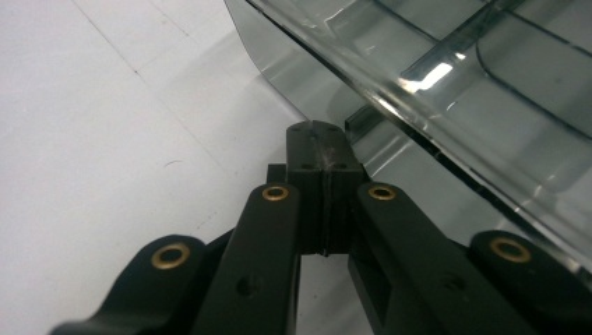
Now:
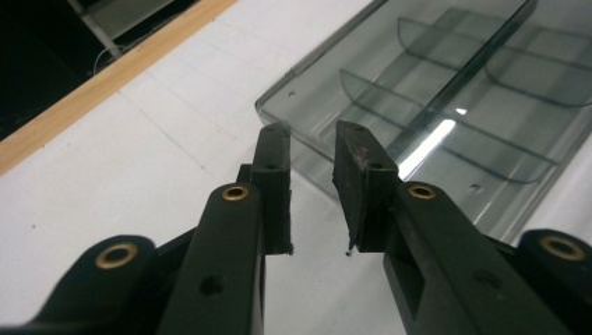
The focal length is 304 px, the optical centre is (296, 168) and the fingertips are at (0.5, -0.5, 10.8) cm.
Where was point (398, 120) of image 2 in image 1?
[432, 30]
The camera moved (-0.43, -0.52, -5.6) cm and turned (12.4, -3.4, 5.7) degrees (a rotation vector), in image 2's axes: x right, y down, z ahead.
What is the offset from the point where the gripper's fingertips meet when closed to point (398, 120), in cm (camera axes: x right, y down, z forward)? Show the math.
Match in image 1: (432, 30)
Lens distortion: small
Corrected for the turn = (432, 30) rotated by (-12.4, 3.4, -5.7) degrees = (432, 88)
Parallax in x = 432 − 398 = 34 px
Pixels from centre = 432 − 296 = 136 px
Depth = (focal length × move right − pixels from centre × move ahead) ÷ parallax = (304 × (-0.43) − 136 × (-5.6)) ÷ 34 = (-130.72 − (-761.6)) ÷ 34 = 630.88 ÷ 34 = 18.6 cm
Right of the camera = (x − centre x) × depth ÷ focal length = (398 − 296) × 18.6 ÷ 304 = 6.2 cm
Down from the camera = (y − centre y) × depth ÷ focal length = (120 − 168) × 18.6 ÷ 304 = -2.9 cm
Offset = (right, down, depth) − fingertips = (6.2, -2.9, 18.6) − (0.5, -0.5, 10.8) = (5.7, -2.4, 7.8) cm
Would the fingertips close on that exact spot? no
